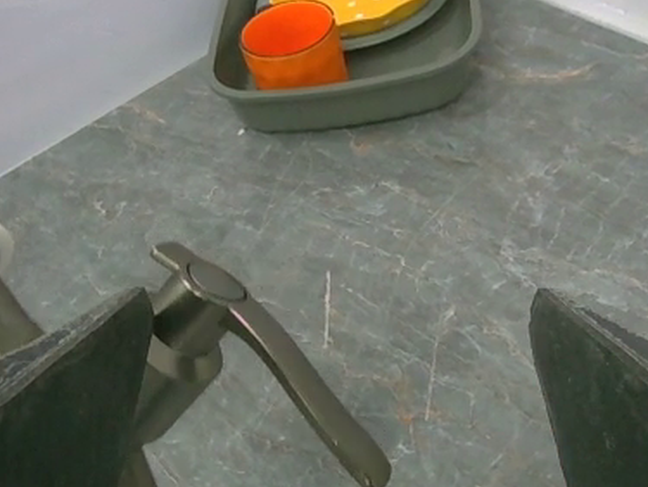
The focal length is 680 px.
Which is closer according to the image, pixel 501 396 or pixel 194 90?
pixel 501 396

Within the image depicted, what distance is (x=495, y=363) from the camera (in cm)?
43.9

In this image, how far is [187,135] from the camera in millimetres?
666

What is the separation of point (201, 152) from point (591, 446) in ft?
1.86

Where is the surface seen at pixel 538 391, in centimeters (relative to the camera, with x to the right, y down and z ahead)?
(13.4, 9.2, 42.0)

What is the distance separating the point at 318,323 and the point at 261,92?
21.5 centimetres

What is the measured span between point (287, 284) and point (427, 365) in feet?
0.42

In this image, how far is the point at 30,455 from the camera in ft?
0.32

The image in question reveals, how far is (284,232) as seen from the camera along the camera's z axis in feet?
1.82

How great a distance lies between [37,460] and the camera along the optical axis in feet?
0.32

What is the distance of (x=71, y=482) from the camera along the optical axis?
0.361 ft

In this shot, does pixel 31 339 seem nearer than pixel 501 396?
Yes

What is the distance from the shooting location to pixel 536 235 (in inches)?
19.49

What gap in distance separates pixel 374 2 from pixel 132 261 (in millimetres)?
359

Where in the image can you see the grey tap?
(266, 366)

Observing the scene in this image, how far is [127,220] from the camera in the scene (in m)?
0.61

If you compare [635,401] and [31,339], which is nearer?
[635,401]

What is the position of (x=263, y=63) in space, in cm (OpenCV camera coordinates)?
(-5.1, -15.5, 57.5)
